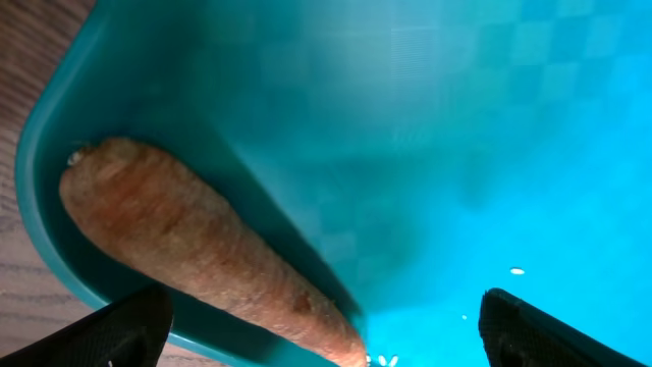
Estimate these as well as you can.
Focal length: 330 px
sideways + vertical offset from gripper axis to the teal tray at (415, 133)
(in m) 0.029 m right, then 0.041 m up
How much approach distance remains between the fingertips and the teal tray at (415, 133)? (in m) 0.031 m
